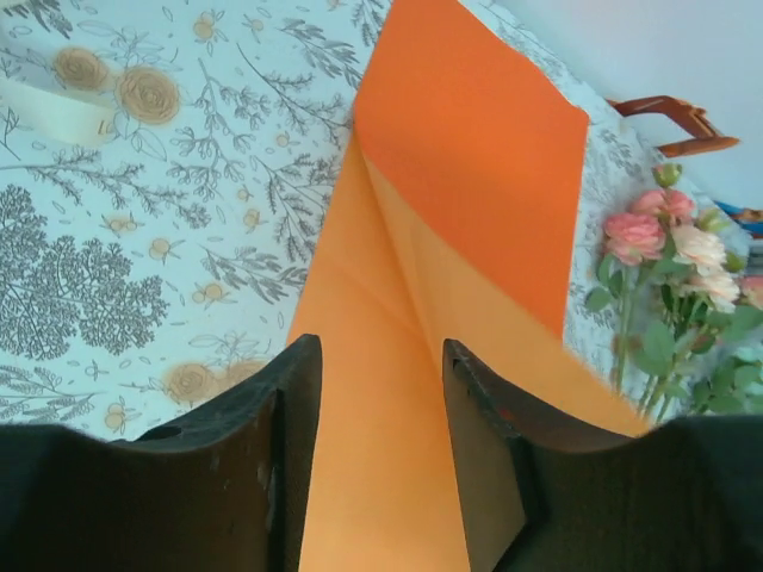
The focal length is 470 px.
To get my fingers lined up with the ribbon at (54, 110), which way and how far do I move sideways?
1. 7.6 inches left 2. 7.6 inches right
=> 1. 7.6 inches left
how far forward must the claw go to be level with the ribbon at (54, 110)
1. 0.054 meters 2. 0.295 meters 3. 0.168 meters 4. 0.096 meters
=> 3. 0.168 meters
